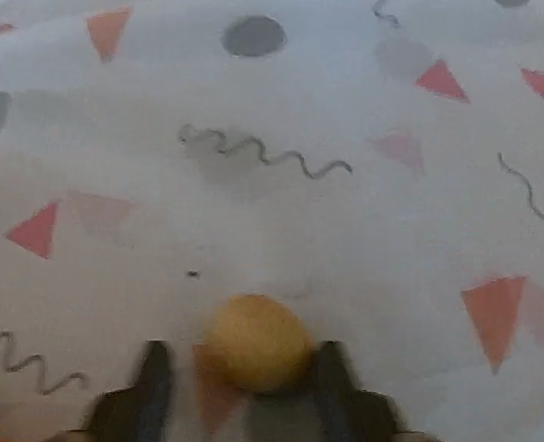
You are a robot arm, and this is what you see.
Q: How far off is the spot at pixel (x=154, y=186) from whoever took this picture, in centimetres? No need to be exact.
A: Maybe 17 cm.
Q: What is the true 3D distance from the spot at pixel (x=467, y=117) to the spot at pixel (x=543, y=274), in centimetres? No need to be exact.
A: Best guess: 8 cm.
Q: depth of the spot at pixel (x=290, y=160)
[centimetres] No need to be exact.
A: 17 cm or so.
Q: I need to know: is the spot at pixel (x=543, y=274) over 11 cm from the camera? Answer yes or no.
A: yes
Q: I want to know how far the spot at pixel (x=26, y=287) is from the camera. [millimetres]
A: About 147 mm.
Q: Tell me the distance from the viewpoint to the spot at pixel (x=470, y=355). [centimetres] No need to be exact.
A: Depth: 13 cm.
